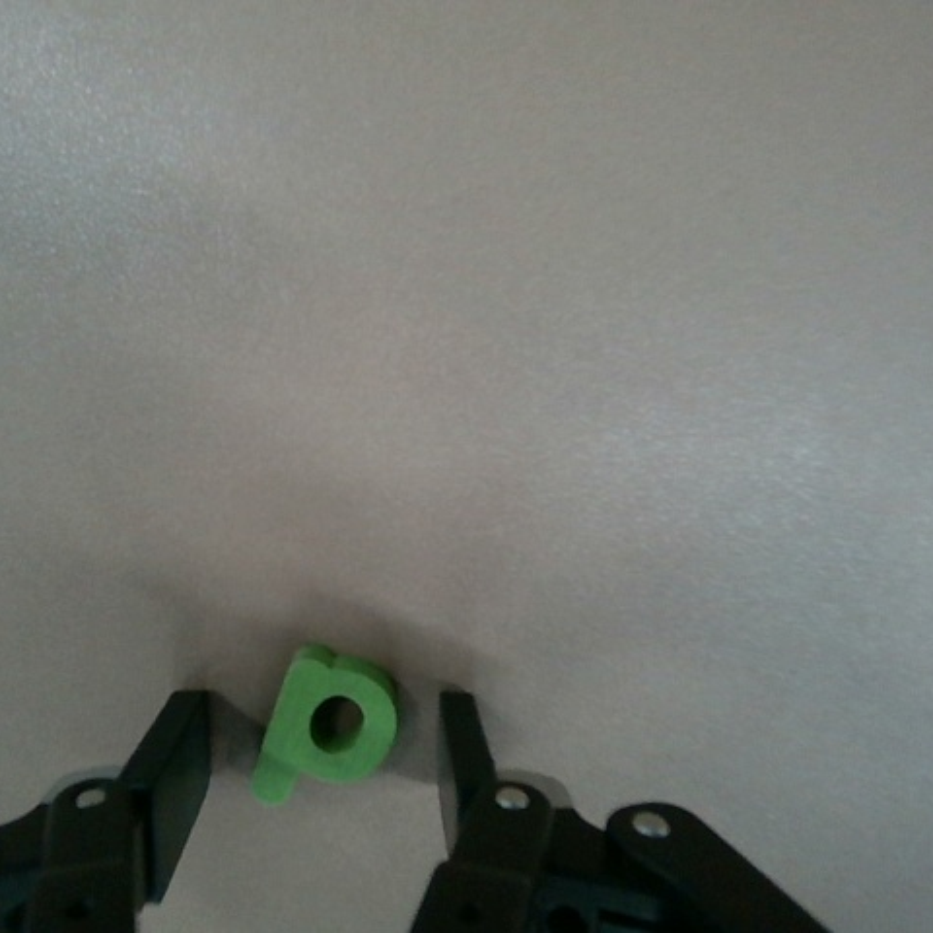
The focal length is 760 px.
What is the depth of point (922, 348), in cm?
14.3
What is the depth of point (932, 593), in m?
0.149
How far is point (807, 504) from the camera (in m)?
0.147
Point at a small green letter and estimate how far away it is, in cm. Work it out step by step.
Position in the image: (333, 720)
Edge pixels: (273, 718), (385, 755)
Span in pixels = √((385 - 273)² + (755 - 718)²) = 118 px
Physical span ≈ 2.3 cm
Distance from the camera = focal length × physical span / span in pixels = 760 × 2.3 / 118 = 14.8 cm
